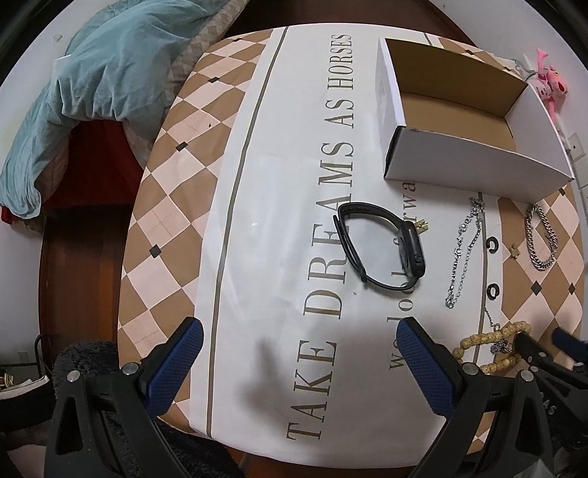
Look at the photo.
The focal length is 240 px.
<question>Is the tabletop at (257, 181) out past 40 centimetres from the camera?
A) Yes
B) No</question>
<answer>B</answer>
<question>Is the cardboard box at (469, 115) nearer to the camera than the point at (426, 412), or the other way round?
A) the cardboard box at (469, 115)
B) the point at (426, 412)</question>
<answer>B</answer>
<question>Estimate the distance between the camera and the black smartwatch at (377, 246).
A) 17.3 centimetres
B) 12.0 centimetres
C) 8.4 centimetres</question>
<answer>A</answer>
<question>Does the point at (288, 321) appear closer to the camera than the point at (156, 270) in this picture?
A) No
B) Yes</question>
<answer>B</answer>
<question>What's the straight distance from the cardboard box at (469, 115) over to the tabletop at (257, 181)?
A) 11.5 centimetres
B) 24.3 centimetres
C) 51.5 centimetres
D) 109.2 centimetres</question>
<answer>B</answer>
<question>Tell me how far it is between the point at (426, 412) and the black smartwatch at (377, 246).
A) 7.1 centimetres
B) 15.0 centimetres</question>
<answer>B</answer>
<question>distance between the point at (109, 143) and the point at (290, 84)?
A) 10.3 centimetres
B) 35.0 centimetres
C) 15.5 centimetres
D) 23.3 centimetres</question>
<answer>B</answer>
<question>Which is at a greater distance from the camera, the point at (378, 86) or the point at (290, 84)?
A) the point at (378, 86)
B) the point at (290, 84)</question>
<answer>B</answer>
